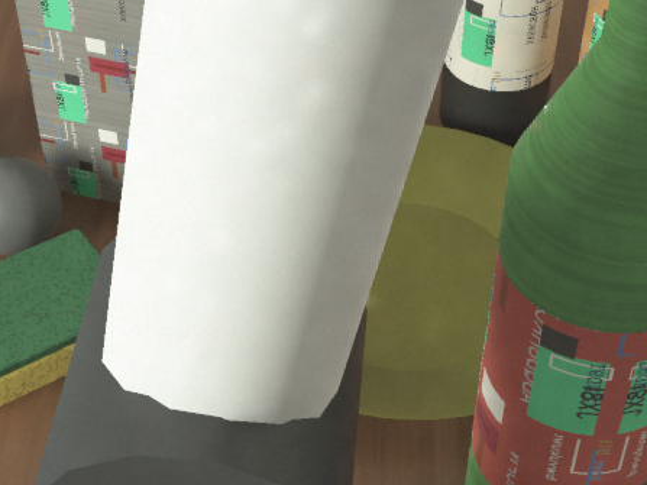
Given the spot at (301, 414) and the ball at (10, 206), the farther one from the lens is the ball at (10, 206).
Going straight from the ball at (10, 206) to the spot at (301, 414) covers 0.344m.
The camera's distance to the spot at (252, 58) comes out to 0.250m.
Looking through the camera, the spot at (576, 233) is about 0.417m away.
